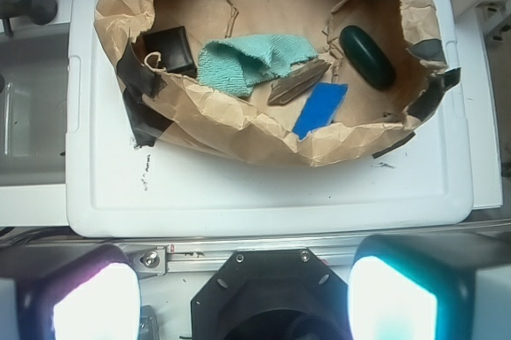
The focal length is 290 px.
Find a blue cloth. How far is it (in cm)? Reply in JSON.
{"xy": [251, 57], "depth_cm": 26.5}
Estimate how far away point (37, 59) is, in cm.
32.0
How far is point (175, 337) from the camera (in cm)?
27.9
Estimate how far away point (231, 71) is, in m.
0.262
